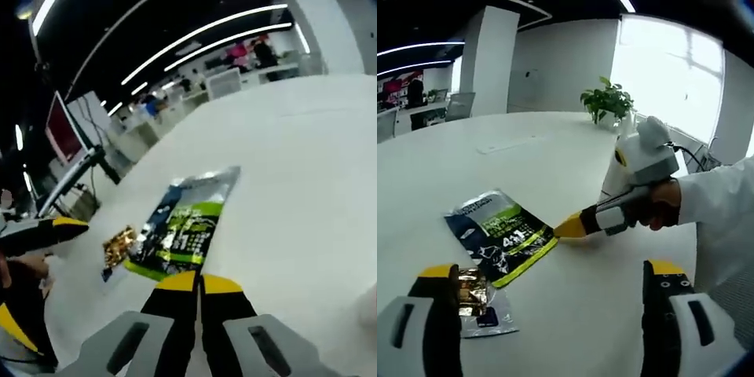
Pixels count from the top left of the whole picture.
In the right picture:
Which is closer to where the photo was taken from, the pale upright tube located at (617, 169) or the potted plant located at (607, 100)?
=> The pale upright tube.
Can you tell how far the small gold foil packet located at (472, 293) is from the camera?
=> 0.13 m.
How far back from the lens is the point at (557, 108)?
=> 2.71 m.
